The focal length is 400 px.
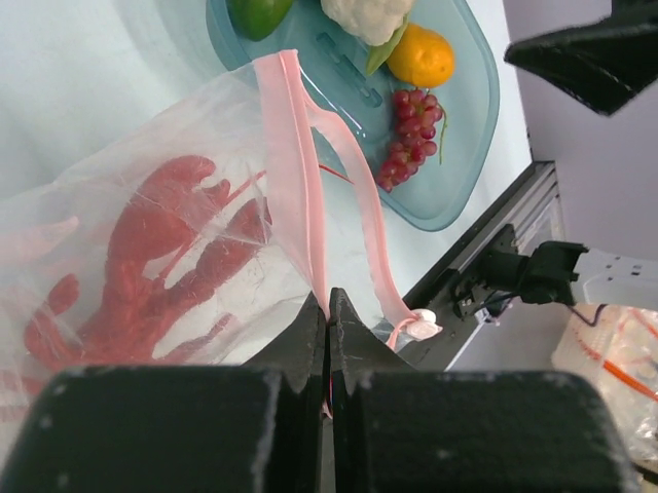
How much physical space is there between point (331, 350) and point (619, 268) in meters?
0.556

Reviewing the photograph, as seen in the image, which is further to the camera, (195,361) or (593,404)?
(195,361)

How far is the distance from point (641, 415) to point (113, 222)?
966mm

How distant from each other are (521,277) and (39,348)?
1.931ft

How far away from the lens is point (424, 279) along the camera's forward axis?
0.577m

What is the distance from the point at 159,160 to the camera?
33.7 centimetres

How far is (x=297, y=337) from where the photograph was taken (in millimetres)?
98

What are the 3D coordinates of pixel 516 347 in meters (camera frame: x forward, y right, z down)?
(0.783, 0.361, 0.192)

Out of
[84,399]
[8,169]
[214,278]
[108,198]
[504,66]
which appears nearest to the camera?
[84,399]

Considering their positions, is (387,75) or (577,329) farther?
(577,329)

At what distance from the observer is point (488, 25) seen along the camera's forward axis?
62.1 centimetres

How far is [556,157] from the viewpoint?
2.621 ft

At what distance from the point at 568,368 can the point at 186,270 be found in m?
0.877

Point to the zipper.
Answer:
(293, 185)

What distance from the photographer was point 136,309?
33.3 centimetres

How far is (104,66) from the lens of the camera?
29.3 cm

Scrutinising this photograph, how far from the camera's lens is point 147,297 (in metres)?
0.336

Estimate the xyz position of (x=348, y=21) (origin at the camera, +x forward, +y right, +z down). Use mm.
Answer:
(376, 15, -216)
